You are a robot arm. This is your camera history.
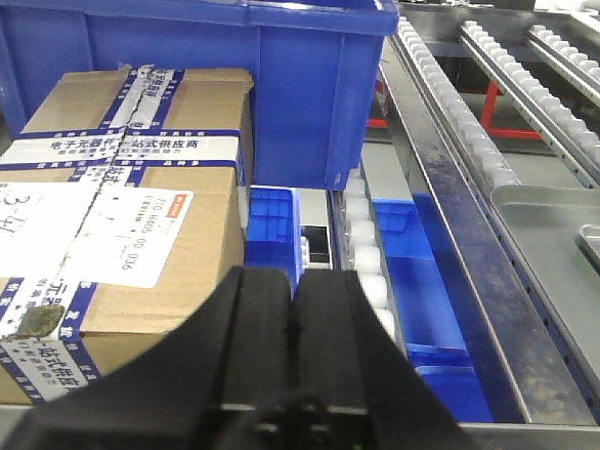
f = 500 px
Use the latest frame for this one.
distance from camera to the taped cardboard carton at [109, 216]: 27 cm
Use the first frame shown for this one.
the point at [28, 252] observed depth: 24 cm
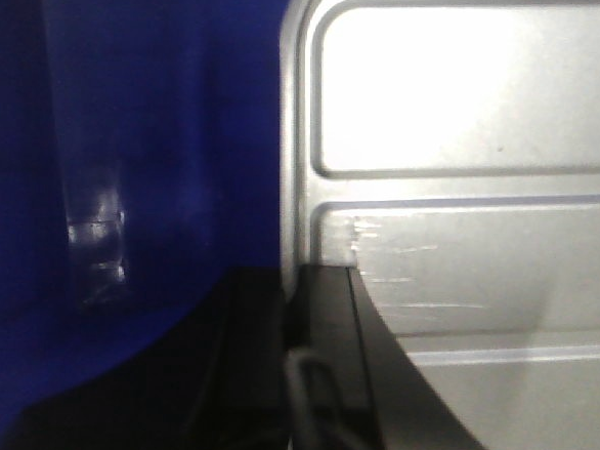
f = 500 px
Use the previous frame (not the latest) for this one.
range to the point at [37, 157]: 31 cm
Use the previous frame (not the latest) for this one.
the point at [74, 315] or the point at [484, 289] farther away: the point at [484, 289]
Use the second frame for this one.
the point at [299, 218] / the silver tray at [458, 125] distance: 4 cm
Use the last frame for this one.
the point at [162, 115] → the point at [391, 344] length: 25 cm
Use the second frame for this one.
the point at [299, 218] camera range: 12 cm
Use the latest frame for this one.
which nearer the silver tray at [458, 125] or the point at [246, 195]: the silver tray at [458, 125]
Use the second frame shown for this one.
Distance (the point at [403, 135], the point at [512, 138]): 3 cm
